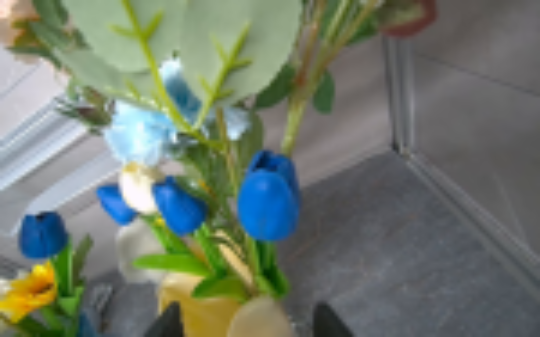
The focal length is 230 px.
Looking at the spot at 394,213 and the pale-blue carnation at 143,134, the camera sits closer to the pale-blue carnation at 143,134.
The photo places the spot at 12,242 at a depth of 599 mm.
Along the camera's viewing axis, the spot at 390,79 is 490 mm out.
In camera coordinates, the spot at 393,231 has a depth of 418 mm.
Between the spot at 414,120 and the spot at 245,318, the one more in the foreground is the spot at 245,318.
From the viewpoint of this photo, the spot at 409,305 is 337 mm away.
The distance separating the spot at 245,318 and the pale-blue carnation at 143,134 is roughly 163 mm.
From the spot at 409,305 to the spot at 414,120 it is 329 mm.
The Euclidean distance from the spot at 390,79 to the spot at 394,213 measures 248 mm.
